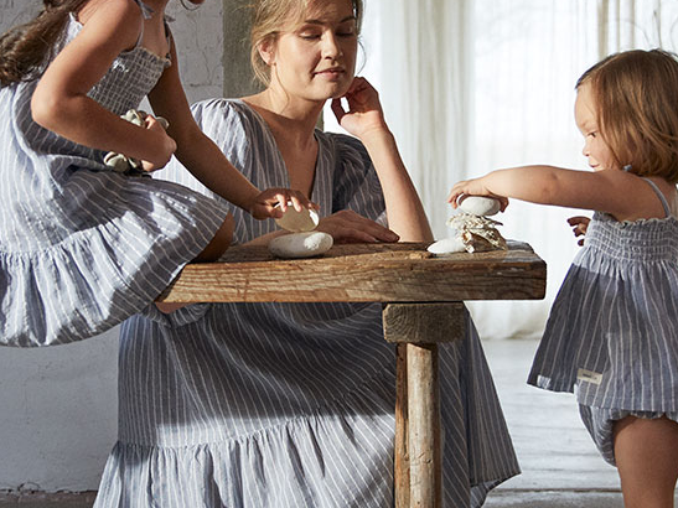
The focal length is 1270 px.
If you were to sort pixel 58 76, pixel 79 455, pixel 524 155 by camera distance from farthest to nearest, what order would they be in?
pixel 524 155 → pixel 79 455 → pixel 58 76

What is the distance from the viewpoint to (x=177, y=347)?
9.41 feet

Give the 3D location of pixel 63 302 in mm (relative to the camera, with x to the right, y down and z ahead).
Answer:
(-482, 86, 2216)

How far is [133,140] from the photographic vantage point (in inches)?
88.0

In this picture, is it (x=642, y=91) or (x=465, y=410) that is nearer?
(x=642, y=91)

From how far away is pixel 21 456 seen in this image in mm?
3490

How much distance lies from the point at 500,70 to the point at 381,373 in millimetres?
5085

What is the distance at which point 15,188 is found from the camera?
2.28 m

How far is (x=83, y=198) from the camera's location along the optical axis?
2254 millimetres

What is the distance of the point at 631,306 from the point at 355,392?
2.35 feet

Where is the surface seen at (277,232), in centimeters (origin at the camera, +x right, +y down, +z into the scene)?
(-14, -5, 279)

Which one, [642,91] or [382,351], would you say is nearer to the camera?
[642,91]

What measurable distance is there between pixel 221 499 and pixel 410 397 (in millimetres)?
797

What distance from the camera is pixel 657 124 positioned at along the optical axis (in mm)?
2390

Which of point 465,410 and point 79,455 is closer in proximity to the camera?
point 465,410

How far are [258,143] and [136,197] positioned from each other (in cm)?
68

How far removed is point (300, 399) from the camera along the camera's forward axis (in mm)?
2809

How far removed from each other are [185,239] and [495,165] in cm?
577

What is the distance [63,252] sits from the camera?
2.25 metres

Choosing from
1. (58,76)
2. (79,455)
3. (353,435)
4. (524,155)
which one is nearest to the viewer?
(58,76)

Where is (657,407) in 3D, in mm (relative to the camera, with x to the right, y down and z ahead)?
(574, 276, 2289)

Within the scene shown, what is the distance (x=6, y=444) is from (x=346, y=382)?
3.81ft

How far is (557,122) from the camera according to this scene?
25.1 ft
